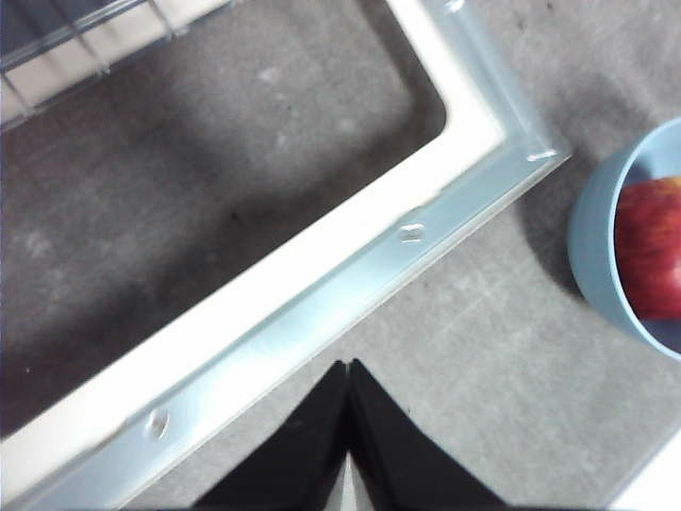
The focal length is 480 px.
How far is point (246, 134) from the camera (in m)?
0.230
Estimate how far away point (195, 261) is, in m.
0.223
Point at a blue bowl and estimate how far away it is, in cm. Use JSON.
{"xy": [653, 157], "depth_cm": 26.8}
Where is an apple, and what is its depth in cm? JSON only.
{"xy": [649, 204], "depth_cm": 23.1}
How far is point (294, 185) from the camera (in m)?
0.236
